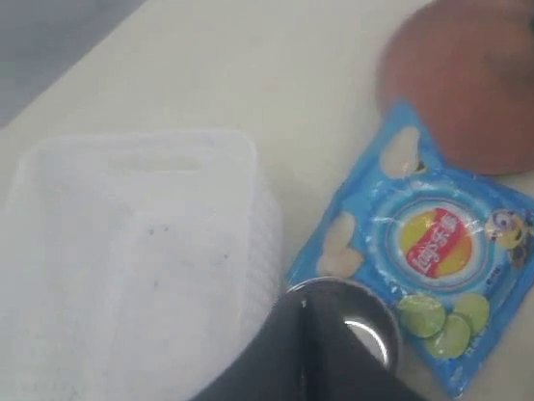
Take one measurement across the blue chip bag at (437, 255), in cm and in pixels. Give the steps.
Real span ≈ 12.0 cm
Endpoints: (338, 189), (517, 309)
Apparent span = √((517 − 338)² + (309 − 189)²) = 216 px
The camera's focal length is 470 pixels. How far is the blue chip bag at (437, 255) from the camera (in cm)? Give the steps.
Distance = focal length × real span ÷ apparent span = 470 × 12.0 ÷ 216 = 26.1 cm
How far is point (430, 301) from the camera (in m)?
0.254
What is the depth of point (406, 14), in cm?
37.7
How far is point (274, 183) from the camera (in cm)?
34.8
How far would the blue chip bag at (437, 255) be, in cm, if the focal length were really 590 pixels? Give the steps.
Distance = focal length × real span ÷ apparent span = 590 × 12.0 ÷ 216 = 32.8 cm
